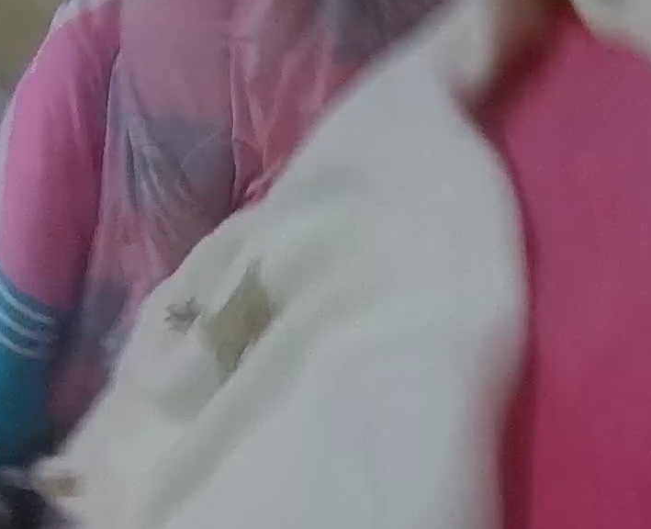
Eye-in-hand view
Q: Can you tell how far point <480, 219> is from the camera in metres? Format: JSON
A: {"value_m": 0.274}
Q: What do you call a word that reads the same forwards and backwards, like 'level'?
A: It is called a palindrome.
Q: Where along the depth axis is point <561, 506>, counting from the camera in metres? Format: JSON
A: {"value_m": 0.179}
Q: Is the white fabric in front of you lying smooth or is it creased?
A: It is creased, with soft folds running across it.
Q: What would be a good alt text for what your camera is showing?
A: A blurry close-up of white fabric with brownish-grey marks, with pink material on either side.
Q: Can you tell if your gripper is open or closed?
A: No, the gripper can't be made out clearly enough in this view to tell.
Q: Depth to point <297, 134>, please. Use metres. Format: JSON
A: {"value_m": 0.633}
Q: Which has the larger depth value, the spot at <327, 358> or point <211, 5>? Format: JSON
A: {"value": "point <211, 5>"}
